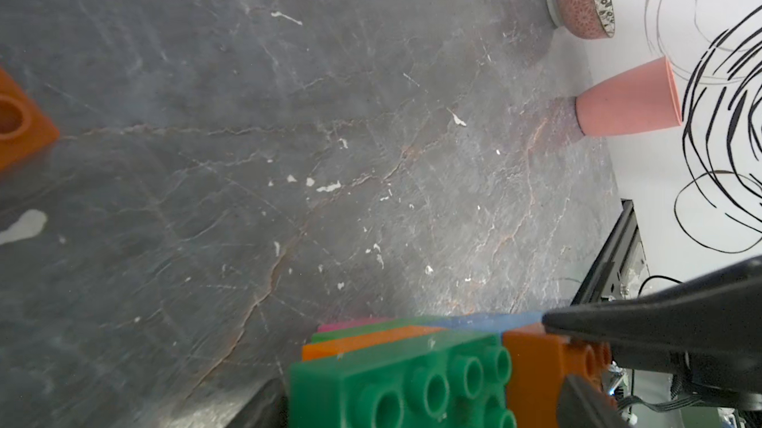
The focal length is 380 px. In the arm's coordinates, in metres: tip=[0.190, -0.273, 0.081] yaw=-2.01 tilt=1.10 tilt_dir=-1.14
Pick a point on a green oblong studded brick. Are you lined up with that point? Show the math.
Green oblong studded brick: pixel (399, 418)
Where the gripper would land if it went straight down: (422, 389)
Error right in the image ~ -0.014 m
Error up in the image ~ -0.002 m
Image right, in the arm's axes = (cos(yaw), sin(yaw)) = (cos(-2.01), sin(-2.01)) = (-0.425, -0.905)
Image up, in the arm's axes = (-sin(yaw), cos(yaw)) = (0.905, -0.425)
Move = error right * image right + error up * image up = -0.014 * (-0.425, -0.905) + (-0.002) * (0.905, -0.425) = (0.004, 0.014) m
Target = tip + move = (0.190, -0.273) + (0.004, 0.014) = (0.194, -0.259) m
Length of the move = sqrt(0.004**2 + 0.014**2) = 0.015 m
Lined up (within 0.02 m)? 0.015 < 0.02, so yes
